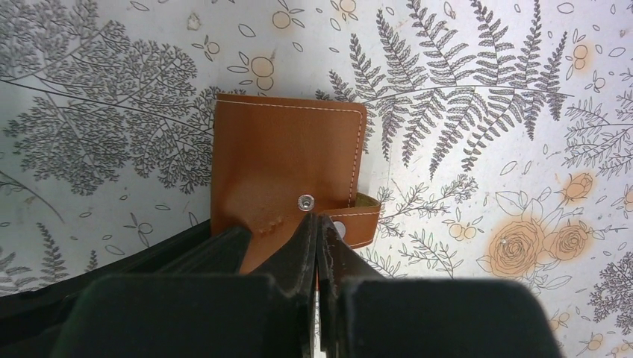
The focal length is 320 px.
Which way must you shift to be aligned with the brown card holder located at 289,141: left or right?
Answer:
left
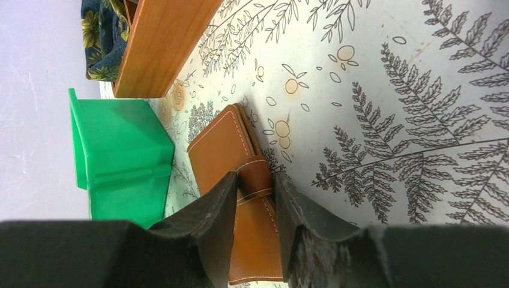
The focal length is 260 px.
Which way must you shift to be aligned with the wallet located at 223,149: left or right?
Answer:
left
